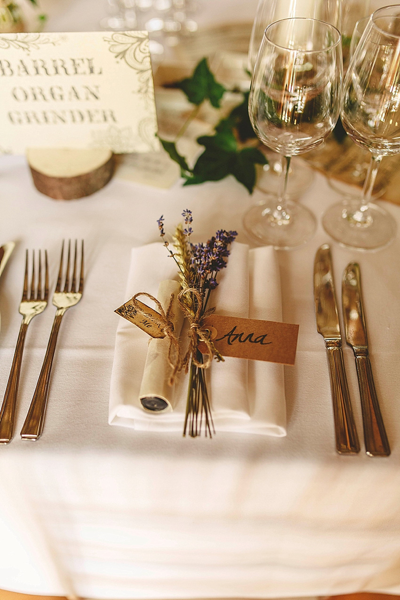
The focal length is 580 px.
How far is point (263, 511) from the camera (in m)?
0.478
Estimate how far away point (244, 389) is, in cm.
44.8
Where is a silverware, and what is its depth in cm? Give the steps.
Pixel: (333, 352)
Opposite edges: (319, 248), (348, 453)
Span in pixels = √((348 − 319)² + (453 − 248)²) = 207 px
True span ≈ 17.8 cm
Distance = focal length × true span ÷ span in pixels = 580 × 17.8 ÷ 207 = 49.9 cm
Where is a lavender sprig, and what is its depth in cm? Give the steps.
Pixel: (204, 284)
Opposite edges: (189, 210), (198, 433)
Span in pixels = √((198 − 189)² + (433 − 210)²) = 223 px
True span ≈ 19.1 cm
Distance = focal length × true span ÷ span in pixels = 580 × 19.1 ÷ 223 = 49.7 cm
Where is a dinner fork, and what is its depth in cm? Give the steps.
Pixel: (46, 370)
Opposite edges: (30, 438), (82, 240)
Span in pixels = √((82 − 30)² + (438 − 240)²) = 205 px
True span ≈ 17.1 cm
Distance = focal length × true span ÷ span in pixels = 580 × 17.1 ÷ 205 = 48.4 cm
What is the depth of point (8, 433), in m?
0.443
